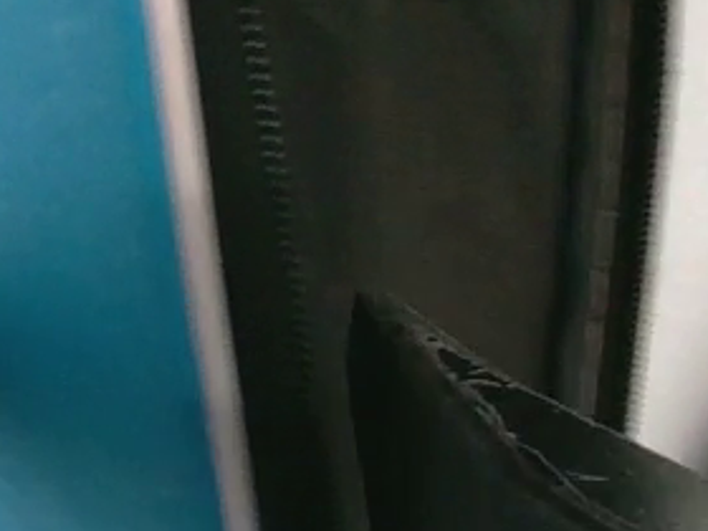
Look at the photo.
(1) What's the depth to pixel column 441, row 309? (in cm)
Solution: 21.1 centimeters
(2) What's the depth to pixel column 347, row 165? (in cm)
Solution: 20.7 centimeters
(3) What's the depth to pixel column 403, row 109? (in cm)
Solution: 20.4 centimeters
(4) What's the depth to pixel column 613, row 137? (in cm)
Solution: 20.1 centimeters
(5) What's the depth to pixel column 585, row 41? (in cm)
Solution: 19.8 centimeters
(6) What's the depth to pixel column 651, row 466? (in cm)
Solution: 9.6 centimeters
